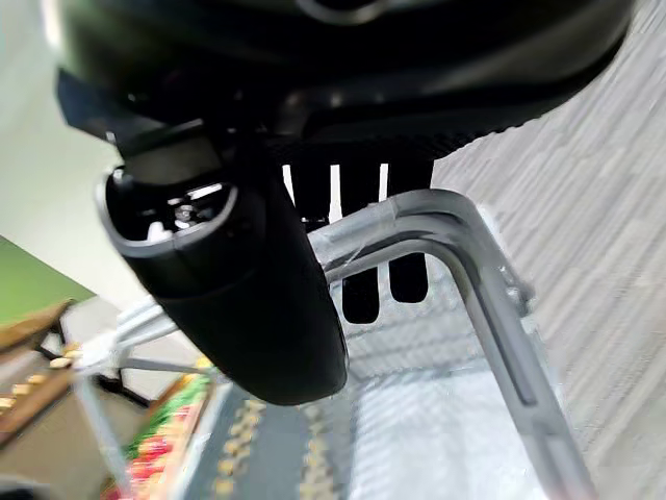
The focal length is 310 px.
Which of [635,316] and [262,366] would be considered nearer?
[262,366]

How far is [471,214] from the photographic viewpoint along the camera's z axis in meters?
0.105

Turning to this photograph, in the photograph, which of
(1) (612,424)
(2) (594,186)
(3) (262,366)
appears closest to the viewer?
(3) (262,366)

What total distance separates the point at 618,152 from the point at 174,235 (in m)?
1.399

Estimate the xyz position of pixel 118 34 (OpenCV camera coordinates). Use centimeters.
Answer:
(-2.9, -3.0, 4.2)

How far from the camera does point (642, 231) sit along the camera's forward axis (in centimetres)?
79.2

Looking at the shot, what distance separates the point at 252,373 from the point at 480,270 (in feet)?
0.288

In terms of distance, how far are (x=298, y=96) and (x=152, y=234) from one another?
36 millimetres

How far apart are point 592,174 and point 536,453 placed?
126.1 centimetres

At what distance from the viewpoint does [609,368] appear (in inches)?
26.54

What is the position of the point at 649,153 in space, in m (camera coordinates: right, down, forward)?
(0.932, -0.310, 0.903)

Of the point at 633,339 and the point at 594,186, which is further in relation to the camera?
the point at 594,186

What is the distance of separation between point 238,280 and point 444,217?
2.77 inches

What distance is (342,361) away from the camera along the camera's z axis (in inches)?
4.00

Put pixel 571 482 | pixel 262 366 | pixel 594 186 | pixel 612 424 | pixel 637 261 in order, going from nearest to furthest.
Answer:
pixel 262 366, pixel 571 482, pixel 612 424, pixel 637 261, pixel 594 186

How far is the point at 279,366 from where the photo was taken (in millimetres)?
81

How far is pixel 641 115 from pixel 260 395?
1.488 meters

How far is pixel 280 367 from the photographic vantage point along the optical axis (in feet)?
0.266

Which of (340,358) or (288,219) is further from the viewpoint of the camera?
(340,358)

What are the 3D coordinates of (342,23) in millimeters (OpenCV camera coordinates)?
(2, -33, 44)

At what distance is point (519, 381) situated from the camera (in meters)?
0.135

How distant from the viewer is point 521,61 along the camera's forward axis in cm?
4.9

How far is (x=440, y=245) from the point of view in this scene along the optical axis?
0.333 ft
